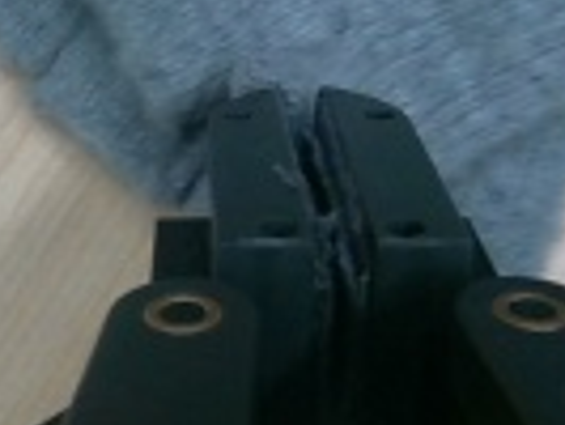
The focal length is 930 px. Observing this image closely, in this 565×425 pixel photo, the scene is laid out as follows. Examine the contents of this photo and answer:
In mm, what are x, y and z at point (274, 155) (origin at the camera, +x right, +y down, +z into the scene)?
(-1, -6, 96)

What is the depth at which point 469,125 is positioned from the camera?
12.2cm

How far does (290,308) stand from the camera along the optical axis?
0.276ft

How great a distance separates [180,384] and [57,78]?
61 millimetres

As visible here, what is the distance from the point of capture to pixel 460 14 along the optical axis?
0.125 meters

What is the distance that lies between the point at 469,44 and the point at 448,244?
51mm

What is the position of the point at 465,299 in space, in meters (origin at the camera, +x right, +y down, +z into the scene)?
(0.015, 0.007, 0.079)

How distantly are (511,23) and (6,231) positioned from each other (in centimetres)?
7.3

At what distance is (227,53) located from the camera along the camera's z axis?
0.358 ft

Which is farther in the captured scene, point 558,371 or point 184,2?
point 184,2

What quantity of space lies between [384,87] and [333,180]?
0.92 inches

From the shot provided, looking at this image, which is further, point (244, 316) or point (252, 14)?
point (252, 14)

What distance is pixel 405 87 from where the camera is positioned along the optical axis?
0.117 metres

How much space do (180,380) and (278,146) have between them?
0.116 feet

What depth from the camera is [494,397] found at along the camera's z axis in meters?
0.069

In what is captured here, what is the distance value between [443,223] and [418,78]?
4.0 cm

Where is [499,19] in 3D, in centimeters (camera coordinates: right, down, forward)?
(2.9, -2.6, 12.5)

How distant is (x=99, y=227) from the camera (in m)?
0.121

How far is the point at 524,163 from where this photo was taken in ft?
0.426

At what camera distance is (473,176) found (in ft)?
0.399
